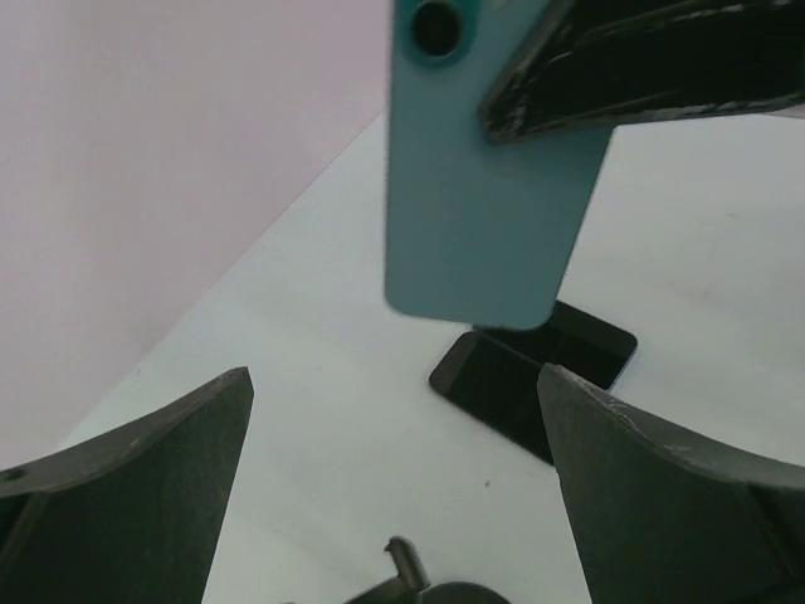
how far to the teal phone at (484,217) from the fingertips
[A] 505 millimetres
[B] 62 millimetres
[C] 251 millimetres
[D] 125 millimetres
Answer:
B
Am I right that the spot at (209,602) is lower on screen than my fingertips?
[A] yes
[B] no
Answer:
A
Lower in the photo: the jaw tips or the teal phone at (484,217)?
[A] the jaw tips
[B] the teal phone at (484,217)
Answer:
A
